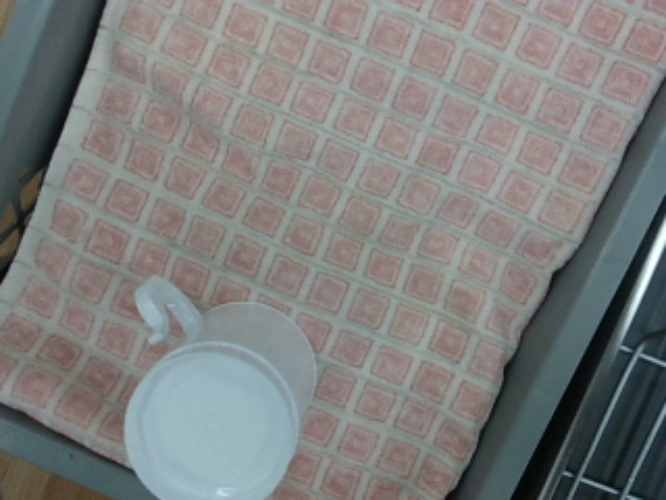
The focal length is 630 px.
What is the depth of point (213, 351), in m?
0.248
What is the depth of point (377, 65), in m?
0.309
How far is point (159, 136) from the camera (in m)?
0.322
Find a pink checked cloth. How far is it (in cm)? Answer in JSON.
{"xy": [386, 171], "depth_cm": 31.7}
